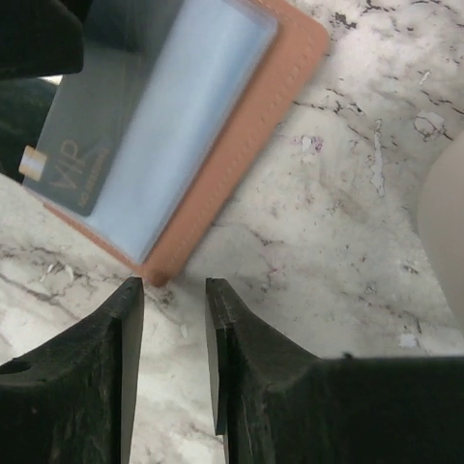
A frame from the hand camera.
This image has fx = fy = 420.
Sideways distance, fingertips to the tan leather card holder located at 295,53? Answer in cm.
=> 3.6 right
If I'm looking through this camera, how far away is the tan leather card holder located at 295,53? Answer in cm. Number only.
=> 12.0
